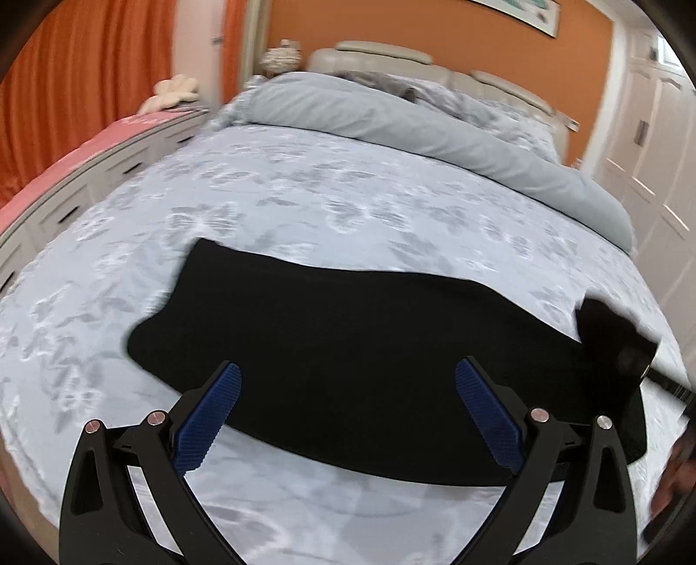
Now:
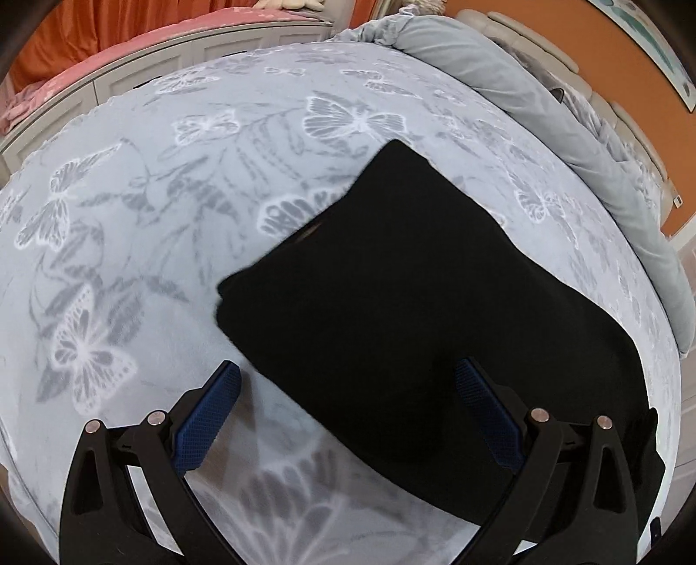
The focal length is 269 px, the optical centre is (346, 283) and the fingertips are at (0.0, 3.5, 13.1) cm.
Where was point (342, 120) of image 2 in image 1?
[188, 227]
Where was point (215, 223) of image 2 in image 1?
[125, 318]
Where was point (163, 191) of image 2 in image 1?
[98, 308]
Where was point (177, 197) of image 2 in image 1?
[105, 310]
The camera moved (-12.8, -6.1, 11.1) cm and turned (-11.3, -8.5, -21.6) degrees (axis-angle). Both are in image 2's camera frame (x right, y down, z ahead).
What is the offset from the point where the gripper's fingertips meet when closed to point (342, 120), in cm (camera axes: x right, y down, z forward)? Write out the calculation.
In image 1: (188, 227)
Lens distortion: too large to triangulate
Depth: about 24.5 cm
Right of the camera: about -0.4 cm
Down from the camera: about -17.1 cm
From the fingertips = (right, down, depth) - fingertips = (-0.4, -17.1, 24.5) - (0.0, 3.5, 13.1) = (-0.4, -20.6, 11.4) cm
Between the fingers? no
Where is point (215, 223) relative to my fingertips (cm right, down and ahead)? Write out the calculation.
In image 1: (125, 318)
Lens distortion: too large to triangulate
Depth: about 14.9 cm
Right of the camera: about -8.1 cm
Down from the camera: about -3.7 cm
From the fingertips = (right, down, depth) - fingertips = (-8.1, -3.7, 14.9) - (0.0, 3.5, 13.1) = (-8.1, -7.2, 1.8) cm
Between the fingers? no
